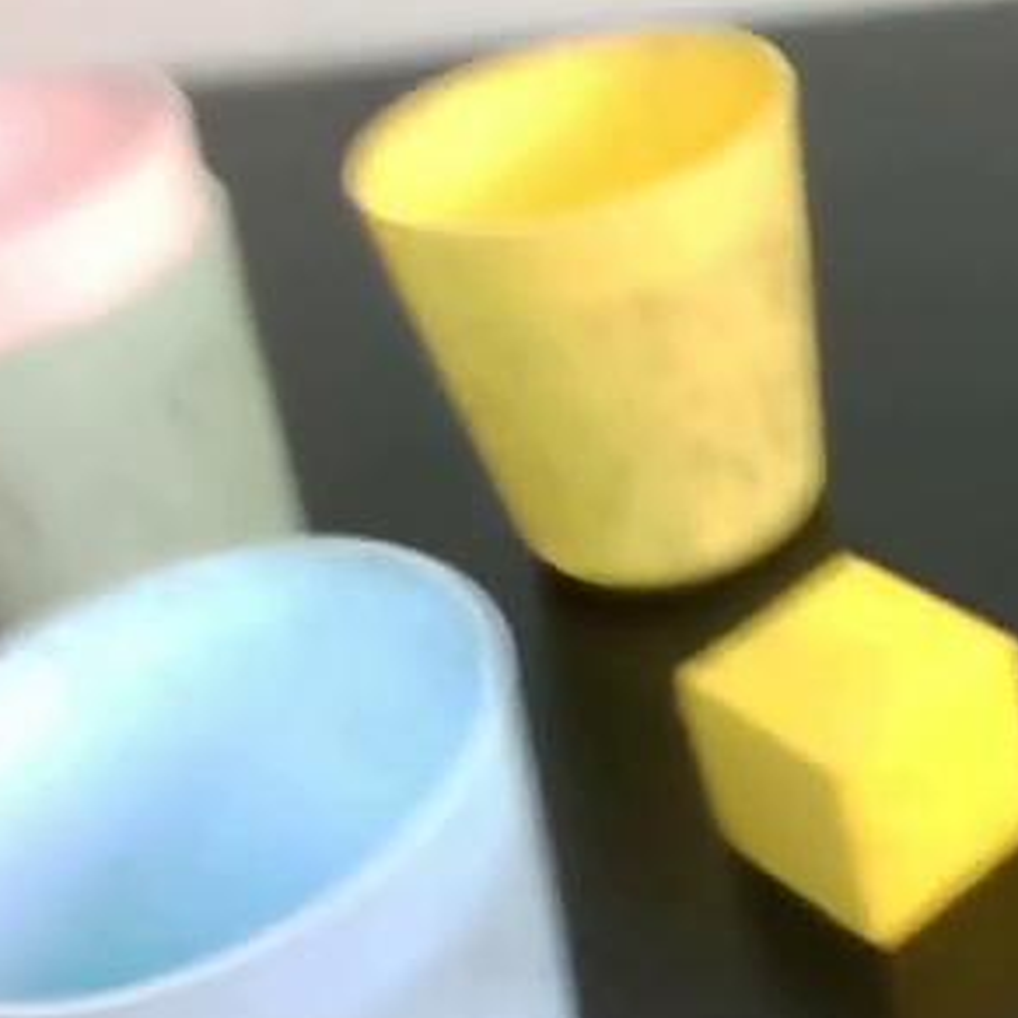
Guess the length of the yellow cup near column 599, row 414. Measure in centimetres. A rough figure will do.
10 cm.
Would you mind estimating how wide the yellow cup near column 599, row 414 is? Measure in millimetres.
It's about 67 mm across.
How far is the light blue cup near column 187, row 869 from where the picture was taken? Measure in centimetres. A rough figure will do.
It's roughly 27 cm from the lens.
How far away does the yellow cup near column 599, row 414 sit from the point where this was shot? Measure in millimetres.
The camera is 355 mm from the yellow cup near column 599, row 414.
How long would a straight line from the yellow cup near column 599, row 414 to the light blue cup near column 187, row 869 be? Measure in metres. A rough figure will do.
My estimate is 0.12 m.
